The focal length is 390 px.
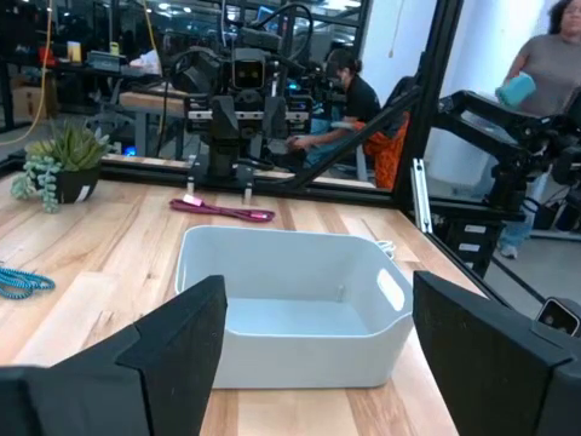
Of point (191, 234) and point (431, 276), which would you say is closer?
point (431, 276)

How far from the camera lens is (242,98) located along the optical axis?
1.807ft

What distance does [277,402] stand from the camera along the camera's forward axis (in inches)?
11.64

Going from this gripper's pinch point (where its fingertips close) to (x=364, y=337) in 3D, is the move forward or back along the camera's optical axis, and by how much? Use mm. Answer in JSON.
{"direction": "forward", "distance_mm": 176}

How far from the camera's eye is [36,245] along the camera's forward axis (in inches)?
17.88

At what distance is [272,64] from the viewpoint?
55.7 centimetres

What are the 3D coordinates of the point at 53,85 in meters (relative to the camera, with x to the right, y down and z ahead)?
(-2.359, -1.320, 3.827)

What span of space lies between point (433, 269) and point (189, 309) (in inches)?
21.27

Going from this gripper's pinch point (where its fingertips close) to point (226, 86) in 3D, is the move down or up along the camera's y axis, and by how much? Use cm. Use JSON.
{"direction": "up", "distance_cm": 21.3}

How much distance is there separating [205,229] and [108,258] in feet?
0.50

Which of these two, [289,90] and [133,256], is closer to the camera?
[133,256]

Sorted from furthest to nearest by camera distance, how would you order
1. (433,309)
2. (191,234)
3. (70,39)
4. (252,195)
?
(70,39) → (252,195) → (191,234) → (433,309)

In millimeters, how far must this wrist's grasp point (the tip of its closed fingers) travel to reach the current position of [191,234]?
274

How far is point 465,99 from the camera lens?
834 millimetres

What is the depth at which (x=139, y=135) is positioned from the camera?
6.150ft

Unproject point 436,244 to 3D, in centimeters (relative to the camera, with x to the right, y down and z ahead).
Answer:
(24.3, 4.3, 65.9)

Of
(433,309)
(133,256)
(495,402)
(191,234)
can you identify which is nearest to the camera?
(495,402)

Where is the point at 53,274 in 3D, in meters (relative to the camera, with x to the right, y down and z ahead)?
(-0.250, 0.059, 0.405)

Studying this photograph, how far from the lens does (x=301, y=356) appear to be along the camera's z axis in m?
0.28

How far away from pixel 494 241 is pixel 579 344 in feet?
2.85

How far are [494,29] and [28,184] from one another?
4222 millimetres

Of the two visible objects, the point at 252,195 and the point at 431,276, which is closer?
the point at 431,276

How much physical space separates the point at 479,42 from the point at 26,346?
4.37 meters

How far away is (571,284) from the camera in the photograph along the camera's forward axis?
2670mm

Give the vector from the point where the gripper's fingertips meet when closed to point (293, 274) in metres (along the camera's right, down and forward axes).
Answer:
(-0.005, 0.038, 0.299)

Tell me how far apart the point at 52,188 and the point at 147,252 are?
18.5cm

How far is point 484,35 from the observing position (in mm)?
3728
